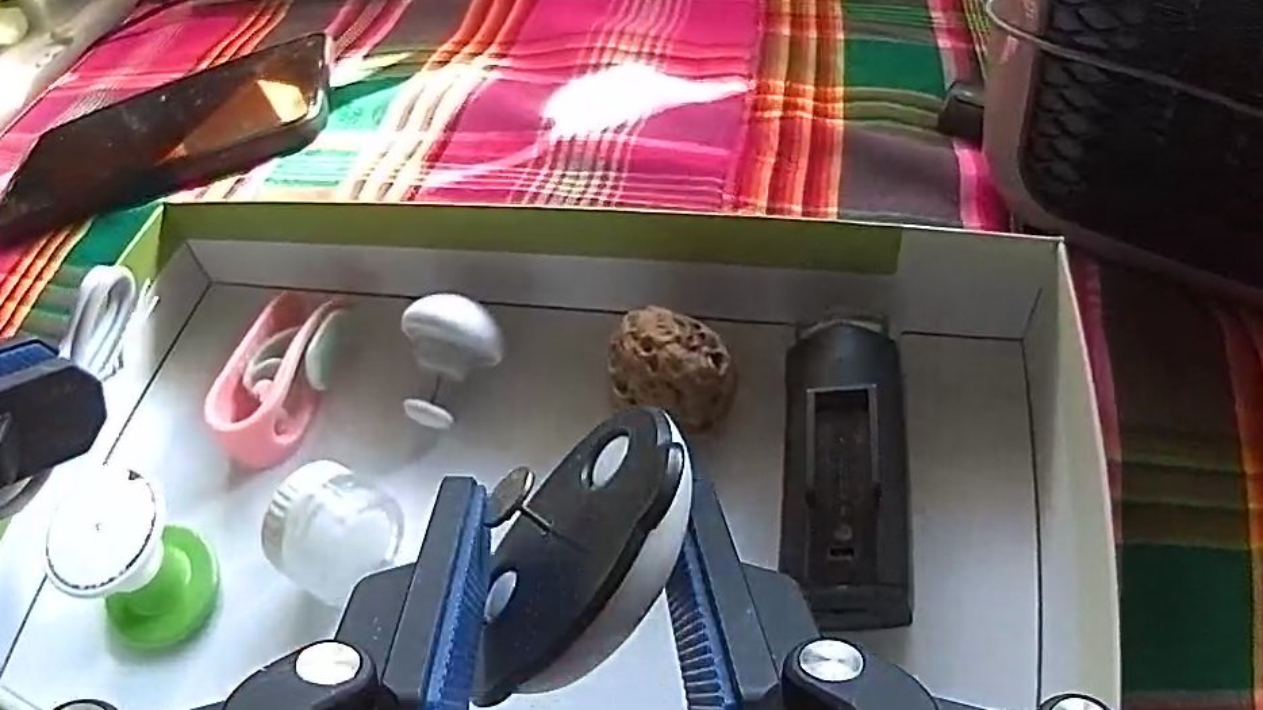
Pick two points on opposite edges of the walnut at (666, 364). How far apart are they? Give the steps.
True size ≈ 2.7 cm
Endpoints: (612, 342), (733, 392)
Apparent size = √((733 - 612)² + (392 - 342)²) = 131 px
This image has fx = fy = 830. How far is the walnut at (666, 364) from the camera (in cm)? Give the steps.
Distance = focal length × true size / apparent size = 830 × 2.7 / 131 = 17.1 cm
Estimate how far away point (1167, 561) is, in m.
0.139
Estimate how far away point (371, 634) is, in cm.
8.5
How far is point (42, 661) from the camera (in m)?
0.166
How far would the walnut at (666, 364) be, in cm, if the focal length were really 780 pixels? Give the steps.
Distance = focal length × true size / apparent size = 780 × 2.7 / 131 = 16.1 cm
